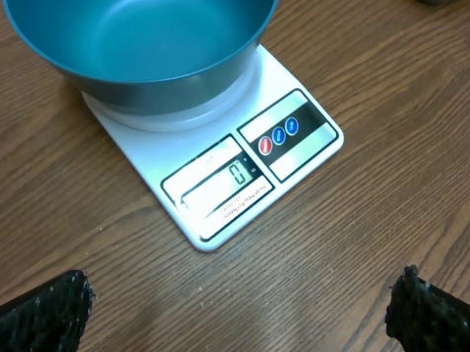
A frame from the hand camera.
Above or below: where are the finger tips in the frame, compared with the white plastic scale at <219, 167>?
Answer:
below
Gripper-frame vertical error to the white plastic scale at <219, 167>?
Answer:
down: 0.027 m
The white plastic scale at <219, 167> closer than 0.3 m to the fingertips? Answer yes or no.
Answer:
yes
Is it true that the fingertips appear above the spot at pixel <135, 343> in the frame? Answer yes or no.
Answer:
yes
